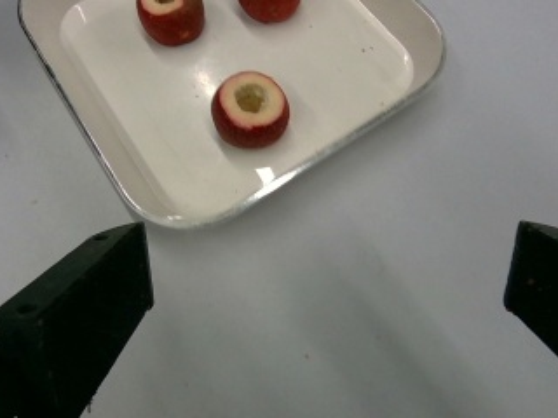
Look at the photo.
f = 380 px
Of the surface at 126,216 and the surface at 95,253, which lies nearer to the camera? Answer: the surface at 95,253
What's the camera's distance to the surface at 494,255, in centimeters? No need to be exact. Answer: roughly 15 centimeters
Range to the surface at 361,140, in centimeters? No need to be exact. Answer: roughly 17 centimeters
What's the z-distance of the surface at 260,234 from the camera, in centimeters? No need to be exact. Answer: roughly 15 centimeters
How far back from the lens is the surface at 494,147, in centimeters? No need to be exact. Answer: roughly 16 centimeters
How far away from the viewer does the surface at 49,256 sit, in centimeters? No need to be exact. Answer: roughly 15 centimeters
